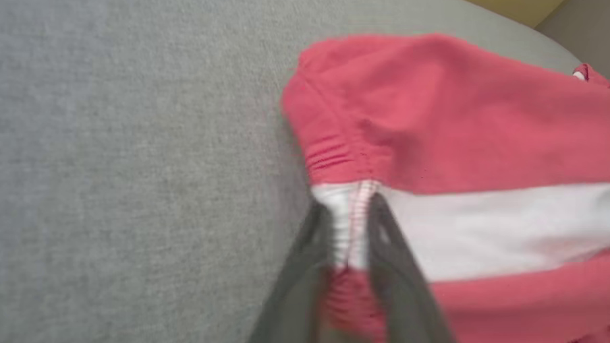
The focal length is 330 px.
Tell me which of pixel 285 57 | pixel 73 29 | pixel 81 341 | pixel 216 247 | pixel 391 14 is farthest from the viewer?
pixel 391 14

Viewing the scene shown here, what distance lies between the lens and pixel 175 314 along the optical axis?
0.308 ft

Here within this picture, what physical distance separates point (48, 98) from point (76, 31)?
3.3 cm

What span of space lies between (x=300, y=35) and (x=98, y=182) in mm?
120

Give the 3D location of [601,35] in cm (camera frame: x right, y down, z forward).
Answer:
(55.1, -25.7, 53.8)

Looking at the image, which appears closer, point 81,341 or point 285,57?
point 81,341

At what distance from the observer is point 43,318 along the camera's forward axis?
8.4cm

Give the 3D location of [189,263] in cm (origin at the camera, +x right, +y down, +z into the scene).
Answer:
(-3.3, 2.7, 10.1)

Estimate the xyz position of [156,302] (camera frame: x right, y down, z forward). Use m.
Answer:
(-0.040, 0.036, 0.094)

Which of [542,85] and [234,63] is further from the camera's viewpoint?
[234,63]

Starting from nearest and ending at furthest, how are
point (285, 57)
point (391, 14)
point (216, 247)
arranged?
point (216, 247)
point (285, 57)
point (391, 14)

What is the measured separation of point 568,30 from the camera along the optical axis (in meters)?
0.584

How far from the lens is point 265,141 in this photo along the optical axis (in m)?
0.132

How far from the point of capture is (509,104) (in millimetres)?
115

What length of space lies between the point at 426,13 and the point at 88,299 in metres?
0.293

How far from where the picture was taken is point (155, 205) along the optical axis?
0.106 metres

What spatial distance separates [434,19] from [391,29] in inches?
2.89

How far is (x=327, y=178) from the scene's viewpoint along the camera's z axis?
101 millimetres

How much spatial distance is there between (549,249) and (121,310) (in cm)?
13.1

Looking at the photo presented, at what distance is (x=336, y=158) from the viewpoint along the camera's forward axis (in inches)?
4.05

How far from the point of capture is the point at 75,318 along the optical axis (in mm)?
87

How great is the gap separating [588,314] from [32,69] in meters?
0.205

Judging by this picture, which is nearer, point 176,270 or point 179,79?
point 176,270
